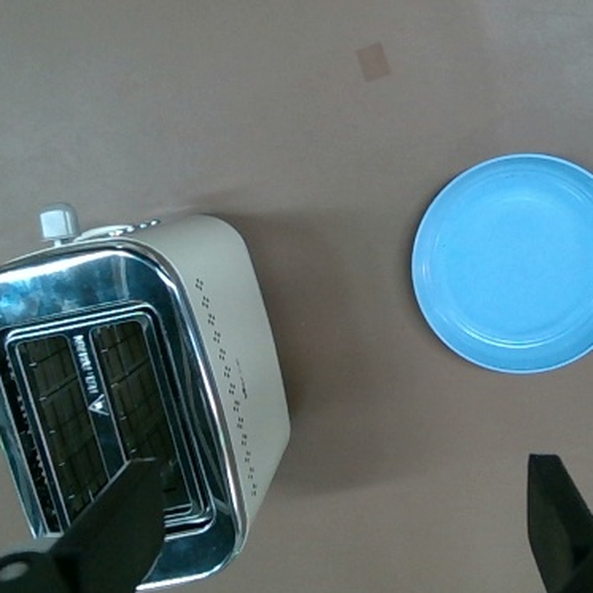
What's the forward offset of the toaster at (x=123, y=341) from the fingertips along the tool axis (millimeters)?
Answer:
Estimated 262 millimeters.
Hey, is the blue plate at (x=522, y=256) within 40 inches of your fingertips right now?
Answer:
yes
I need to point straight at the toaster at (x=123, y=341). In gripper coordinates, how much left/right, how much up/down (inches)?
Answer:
Move the gripper 6.9 inches left and 1.4 inches down.
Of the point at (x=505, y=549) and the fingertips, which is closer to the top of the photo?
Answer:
The fingertips are closer to the top edge than the point at (x=505, y=549).
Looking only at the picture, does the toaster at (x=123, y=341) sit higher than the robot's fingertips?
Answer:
Yes.
